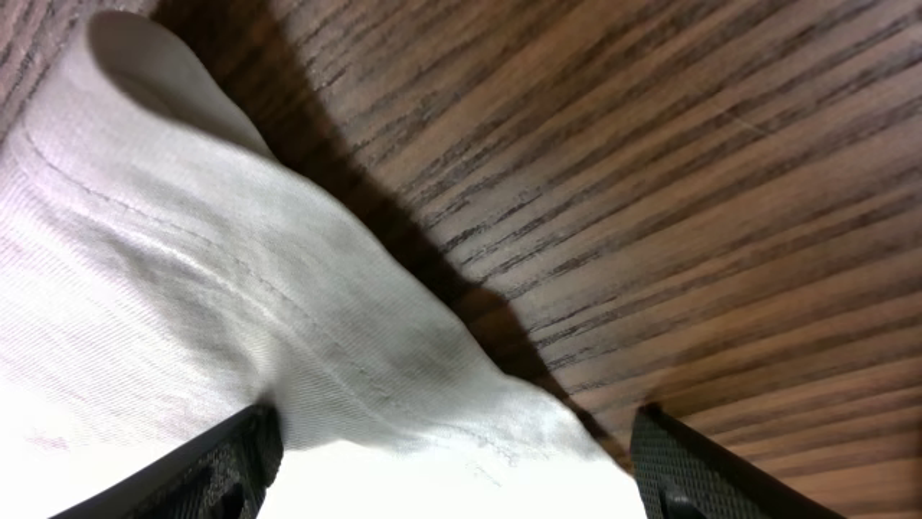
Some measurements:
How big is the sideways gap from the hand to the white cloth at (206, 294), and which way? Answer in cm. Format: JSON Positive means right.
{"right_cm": -4.2}
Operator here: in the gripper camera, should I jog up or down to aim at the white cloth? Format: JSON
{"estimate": "up"}
